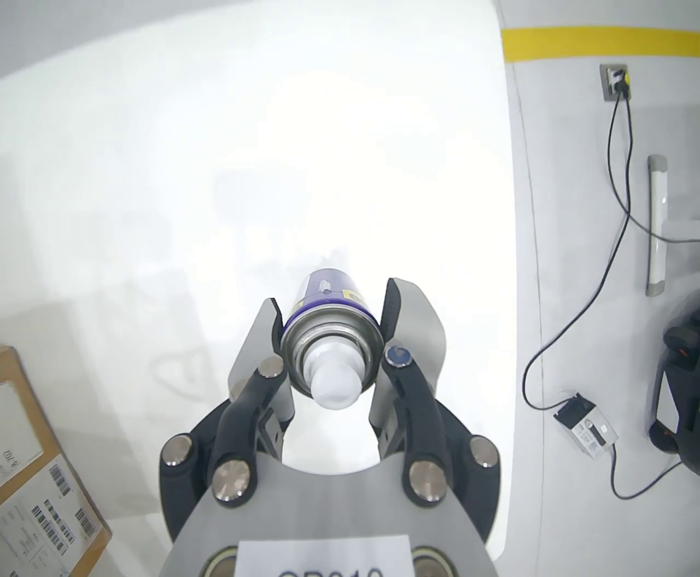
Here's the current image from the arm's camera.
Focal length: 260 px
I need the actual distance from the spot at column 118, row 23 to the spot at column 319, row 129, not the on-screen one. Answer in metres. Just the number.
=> 0.165
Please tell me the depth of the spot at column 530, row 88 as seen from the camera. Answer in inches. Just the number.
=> 29.2
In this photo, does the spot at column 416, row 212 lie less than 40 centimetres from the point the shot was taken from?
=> yes
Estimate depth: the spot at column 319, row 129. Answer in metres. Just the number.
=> 0.187
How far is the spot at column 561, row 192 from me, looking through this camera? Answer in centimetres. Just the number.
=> 79.2
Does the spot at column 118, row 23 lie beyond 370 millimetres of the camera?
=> no
